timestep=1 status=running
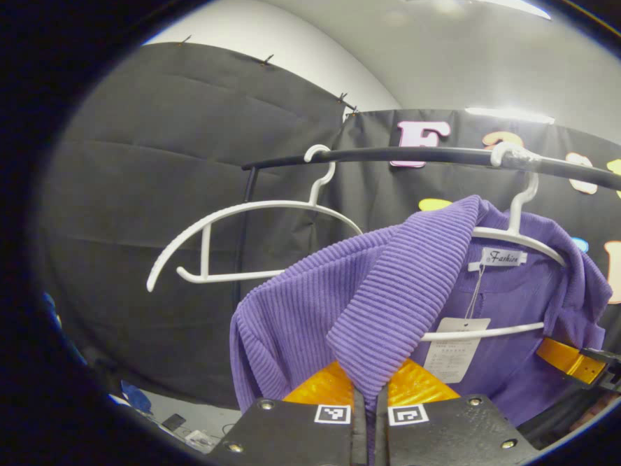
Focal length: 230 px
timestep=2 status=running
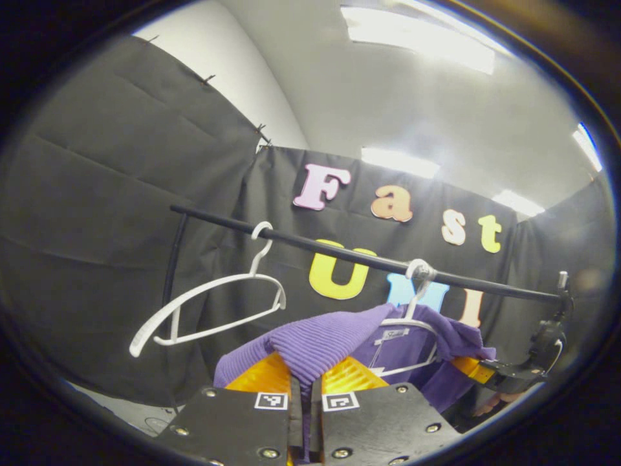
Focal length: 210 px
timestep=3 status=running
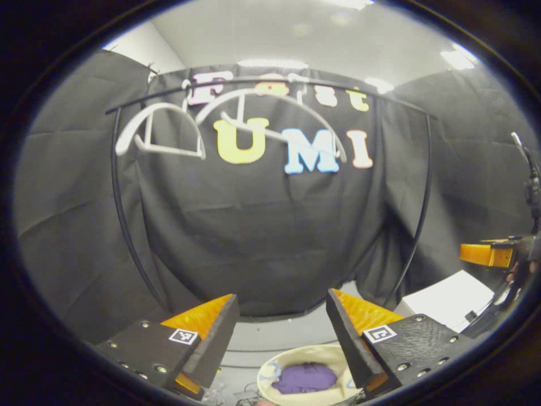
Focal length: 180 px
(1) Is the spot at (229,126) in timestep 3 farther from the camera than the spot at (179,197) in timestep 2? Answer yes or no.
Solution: Yes.
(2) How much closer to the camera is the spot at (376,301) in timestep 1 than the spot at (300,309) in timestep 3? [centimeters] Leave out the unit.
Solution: 93.7
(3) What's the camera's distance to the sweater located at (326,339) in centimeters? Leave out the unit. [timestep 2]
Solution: 11.0
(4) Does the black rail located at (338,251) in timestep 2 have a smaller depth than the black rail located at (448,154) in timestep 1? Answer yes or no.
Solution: No.
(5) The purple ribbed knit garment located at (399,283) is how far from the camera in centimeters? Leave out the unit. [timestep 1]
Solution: 10.0
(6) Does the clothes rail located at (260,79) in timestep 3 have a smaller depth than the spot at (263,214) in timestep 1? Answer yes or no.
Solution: Yes.
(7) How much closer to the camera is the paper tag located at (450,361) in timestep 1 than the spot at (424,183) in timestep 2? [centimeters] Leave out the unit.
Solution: 101.4
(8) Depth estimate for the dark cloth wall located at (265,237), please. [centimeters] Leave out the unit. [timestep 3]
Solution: 99.3
